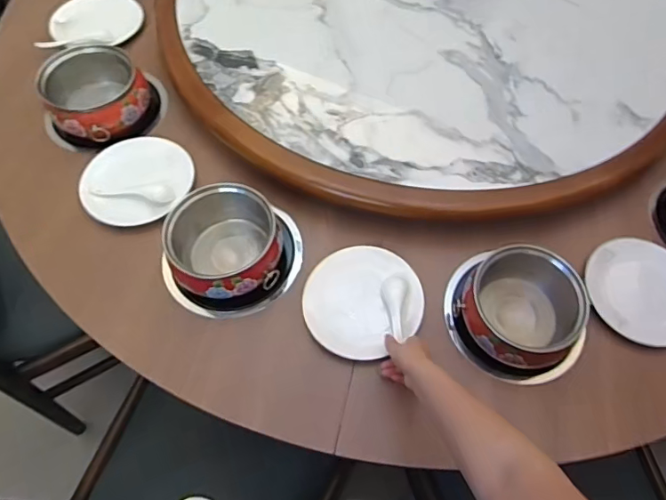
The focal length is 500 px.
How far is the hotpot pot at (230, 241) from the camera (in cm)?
77.9
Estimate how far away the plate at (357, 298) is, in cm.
77.9
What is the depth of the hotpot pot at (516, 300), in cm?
74.4
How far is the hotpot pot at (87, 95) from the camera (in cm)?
91.2
